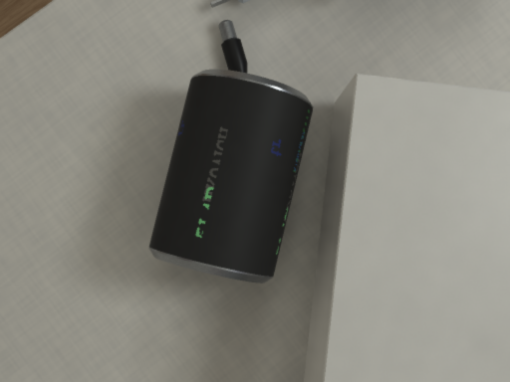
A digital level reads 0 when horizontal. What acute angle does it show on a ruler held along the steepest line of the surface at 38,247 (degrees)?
About 0 deg
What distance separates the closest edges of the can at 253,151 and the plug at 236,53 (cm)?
About 1.0 cm
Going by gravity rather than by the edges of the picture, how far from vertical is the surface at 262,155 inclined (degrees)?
About 67 deg
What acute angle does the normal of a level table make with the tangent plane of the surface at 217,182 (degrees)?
About 82 deg
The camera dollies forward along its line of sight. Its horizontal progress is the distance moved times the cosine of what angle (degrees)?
About 87 deg
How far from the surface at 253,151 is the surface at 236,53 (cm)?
About 9.2 cm
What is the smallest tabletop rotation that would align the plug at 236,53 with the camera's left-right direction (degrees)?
About 74 deg
